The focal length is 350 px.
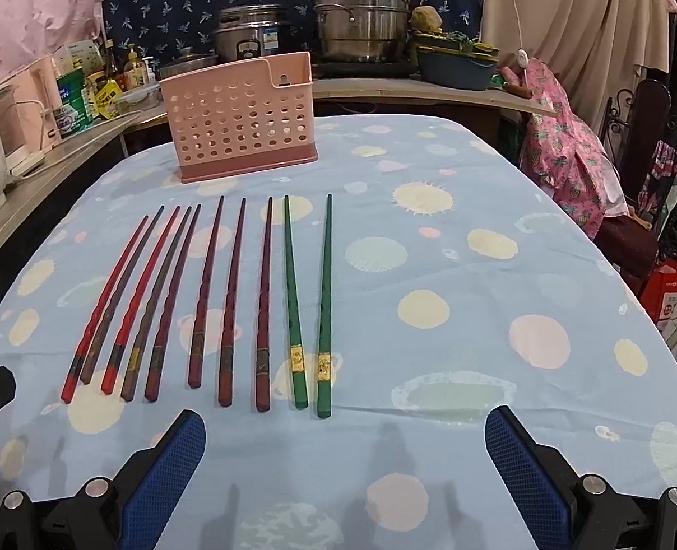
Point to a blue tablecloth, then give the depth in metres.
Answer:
(457,288), 0.243 metres

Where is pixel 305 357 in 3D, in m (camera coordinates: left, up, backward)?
(0.020, -0.049, -0.205)

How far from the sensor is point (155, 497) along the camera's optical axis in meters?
0.067

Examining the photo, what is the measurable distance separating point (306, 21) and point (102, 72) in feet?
2.484

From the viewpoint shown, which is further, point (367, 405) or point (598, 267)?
point (598, 267)

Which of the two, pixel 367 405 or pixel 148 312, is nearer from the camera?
pixel 367 405

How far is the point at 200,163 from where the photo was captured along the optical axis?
41.6 cm

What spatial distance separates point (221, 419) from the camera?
0.174 meters

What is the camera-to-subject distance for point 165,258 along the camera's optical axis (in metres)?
0.295

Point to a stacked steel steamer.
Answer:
(361, 14)

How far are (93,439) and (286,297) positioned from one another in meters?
0.169

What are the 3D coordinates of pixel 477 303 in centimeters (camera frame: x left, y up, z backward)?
(-9.8, -1.9, -23.1)

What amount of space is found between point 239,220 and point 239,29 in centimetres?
86.4

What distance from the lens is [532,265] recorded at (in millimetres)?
261

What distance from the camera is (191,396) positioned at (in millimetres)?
185

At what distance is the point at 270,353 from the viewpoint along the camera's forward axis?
20.9 cm

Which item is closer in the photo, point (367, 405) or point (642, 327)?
point (367, 405)

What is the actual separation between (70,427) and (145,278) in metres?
0.146

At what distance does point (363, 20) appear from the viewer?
0.758 metres

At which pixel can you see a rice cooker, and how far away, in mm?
(252, 31), 822 mm

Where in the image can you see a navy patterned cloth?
[176, 3]
